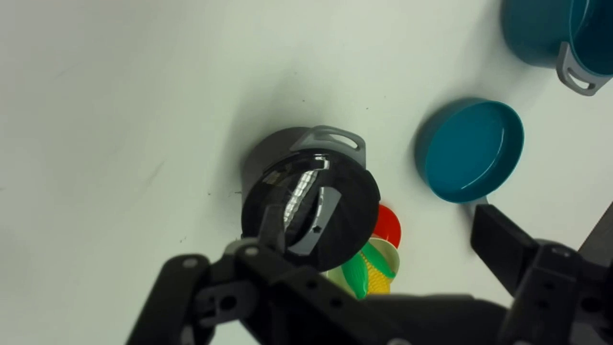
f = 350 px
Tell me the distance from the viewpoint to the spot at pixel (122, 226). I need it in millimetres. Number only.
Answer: 336
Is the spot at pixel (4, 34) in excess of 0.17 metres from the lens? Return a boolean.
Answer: True
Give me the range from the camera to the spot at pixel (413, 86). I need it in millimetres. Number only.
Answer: 351
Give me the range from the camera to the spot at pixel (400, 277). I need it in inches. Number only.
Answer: 17.4
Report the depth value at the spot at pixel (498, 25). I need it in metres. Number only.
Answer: 0.348
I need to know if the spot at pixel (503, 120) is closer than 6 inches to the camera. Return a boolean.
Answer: False
